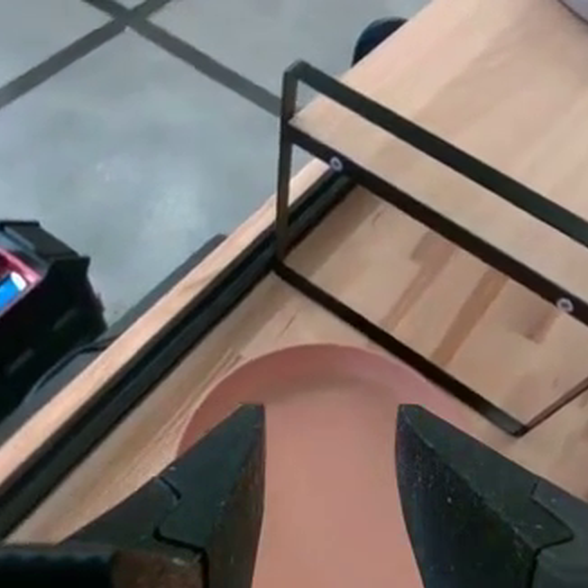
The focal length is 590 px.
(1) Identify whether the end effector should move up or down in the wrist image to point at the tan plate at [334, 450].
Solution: down
